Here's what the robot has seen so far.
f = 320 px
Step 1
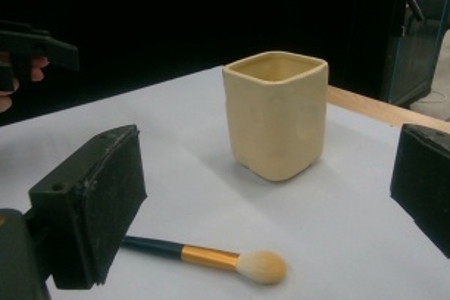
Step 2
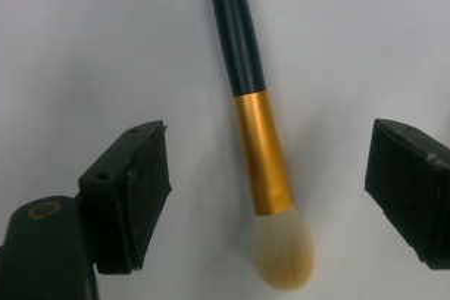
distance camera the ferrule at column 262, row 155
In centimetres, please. 11.6 centimeters
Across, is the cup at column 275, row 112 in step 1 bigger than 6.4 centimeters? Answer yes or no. Yes
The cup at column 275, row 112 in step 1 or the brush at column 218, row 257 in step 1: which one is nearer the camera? The brush
